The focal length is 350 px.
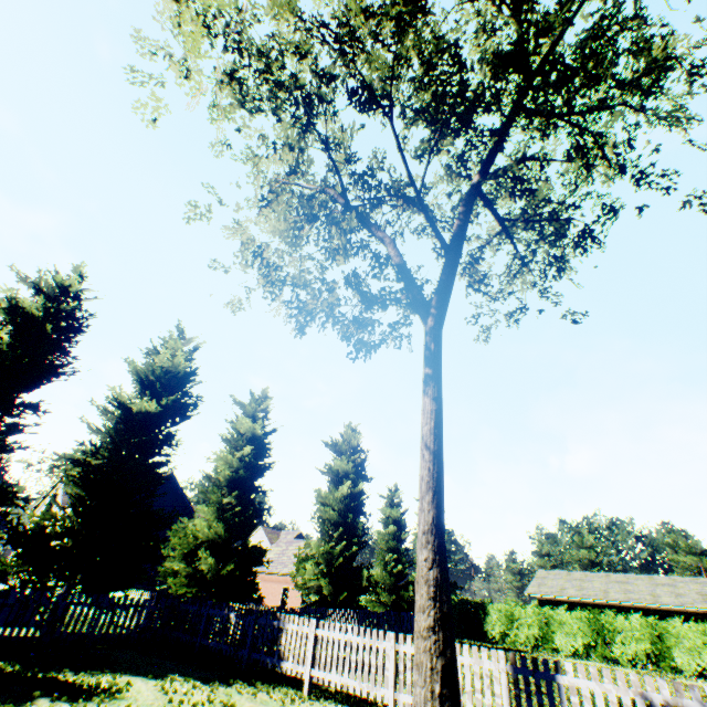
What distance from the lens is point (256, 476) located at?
20.1 meters

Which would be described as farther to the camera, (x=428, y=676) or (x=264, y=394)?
(x=264, y=394)

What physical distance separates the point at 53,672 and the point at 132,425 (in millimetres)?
8493

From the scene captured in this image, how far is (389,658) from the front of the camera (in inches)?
316

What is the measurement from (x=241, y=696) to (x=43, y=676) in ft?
13.5

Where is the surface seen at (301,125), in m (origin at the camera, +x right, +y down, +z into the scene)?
(-1.80, -7.83, 12.13)

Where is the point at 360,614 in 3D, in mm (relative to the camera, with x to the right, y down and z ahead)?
(434, 15809, 21391)

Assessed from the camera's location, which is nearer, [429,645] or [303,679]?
[429,645]

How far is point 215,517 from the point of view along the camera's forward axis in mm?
17766

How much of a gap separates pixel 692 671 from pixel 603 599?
18.3 feet

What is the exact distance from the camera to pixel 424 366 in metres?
9.23

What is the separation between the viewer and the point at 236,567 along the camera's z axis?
17.4 m

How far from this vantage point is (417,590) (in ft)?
22.1

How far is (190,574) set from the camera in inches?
687

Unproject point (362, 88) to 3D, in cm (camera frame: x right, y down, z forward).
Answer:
(29, -805, 1075)

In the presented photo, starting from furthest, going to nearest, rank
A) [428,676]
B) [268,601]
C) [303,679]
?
[268,601] → [303,679] → [428,676]

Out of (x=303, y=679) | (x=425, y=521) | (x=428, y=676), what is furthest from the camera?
(x=303, y=679)

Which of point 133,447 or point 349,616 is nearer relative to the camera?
point 133,447

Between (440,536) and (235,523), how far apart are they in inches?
552

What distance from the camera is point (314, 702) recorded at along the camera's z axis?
848 cm

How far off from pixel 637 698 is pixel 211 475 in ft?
62.5

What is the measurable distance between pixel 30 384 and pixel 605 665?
3299 cm

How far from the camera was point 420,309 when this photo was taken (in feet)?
33.5
